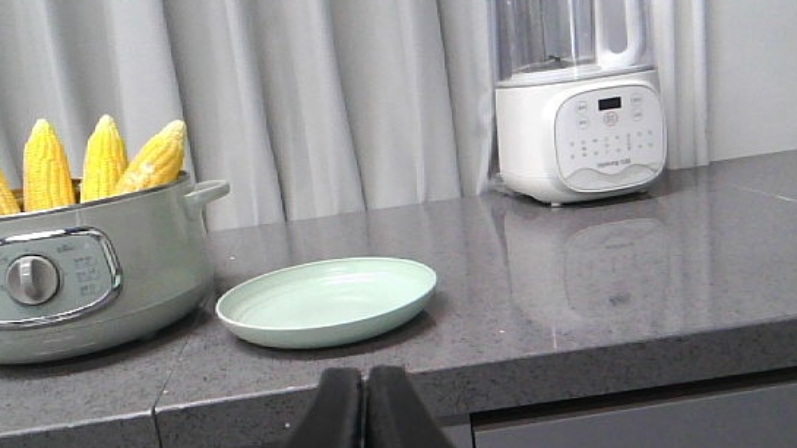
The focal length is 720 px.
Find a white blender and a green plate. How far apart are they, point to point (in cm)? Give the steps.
White blender: pixel (578, 65), depth ≈ 97.1 cm
Green plate: pixel (325, 300), depth ≈ 68.3 cm
Gap across the image ≈ 43.9 cm
Depth gap = 97.1 - 68.3 = 28.8 cm
Distance = sqrt(gap across the image^2 + depth gap^2) = sqrt(43.9^2 + 28.8^2) = 52.5 cm
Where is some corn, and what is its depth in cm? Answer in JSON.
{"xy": [60, 163], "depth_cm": 75.9}
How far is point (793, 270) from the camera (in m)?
0.63
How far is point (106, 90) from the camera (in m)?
1.09
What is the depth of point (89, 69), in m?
1.08
